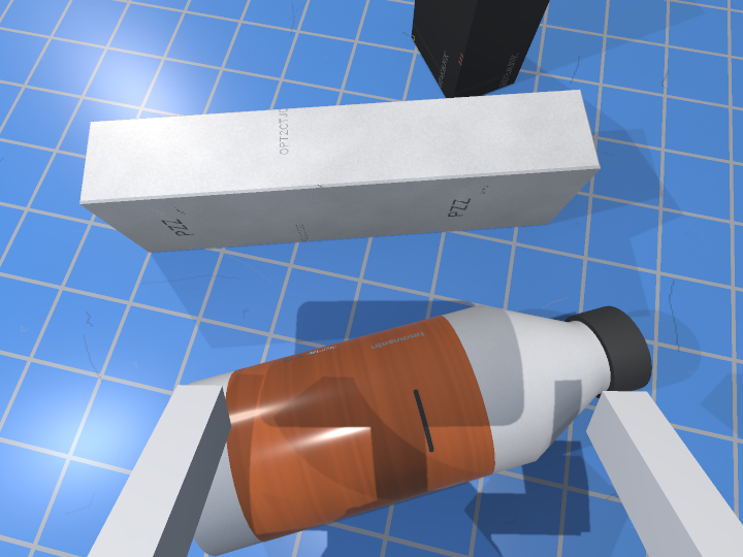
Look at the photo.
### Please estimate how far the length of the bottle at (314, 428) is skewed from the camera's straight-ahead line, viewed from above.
76 deg

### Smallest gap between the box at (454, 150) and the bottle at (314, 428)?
41 millimetres

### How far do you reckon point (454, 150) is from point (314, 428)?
103 millimetres

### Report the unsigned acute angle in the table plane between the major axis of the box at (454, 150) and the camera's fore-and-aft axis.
87 deg

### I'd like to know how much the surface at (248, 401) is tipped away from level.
30 deg

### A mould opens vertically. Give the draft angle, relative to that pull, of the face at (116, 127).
90 deg

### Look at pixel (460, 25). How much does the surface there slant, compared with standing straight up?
0 deg

